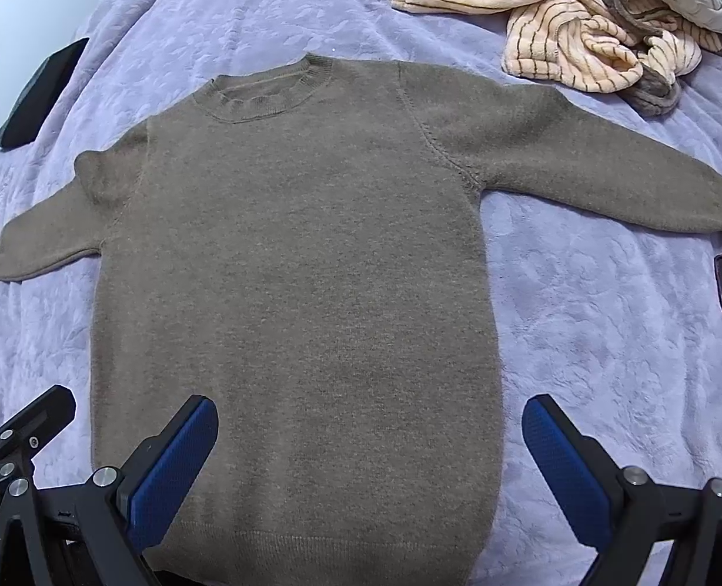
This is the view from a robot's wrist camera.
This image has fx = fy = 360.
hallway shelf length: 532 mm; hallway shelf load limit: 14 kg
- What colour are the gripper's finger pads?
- Dark blue
- Which of the point at (x=527, y=61) or the point at (x=230, y=569) is the shorter distance from the camera?
- the point at (x=230, y=569)
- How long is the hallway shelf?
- 532 mm
- in the picture how much farther away the point at (x=332, y=100) is than the point at (x=224, y=548)
No need to be exact. Don't use digits.
- twelve centimetres
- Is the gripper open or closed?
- The gripper is open.
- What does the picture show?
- A robot gripper with blue pads is above a grayish-brown sweater laid out on a pale lavender blanket, with a bunched striped cloth at the top right.
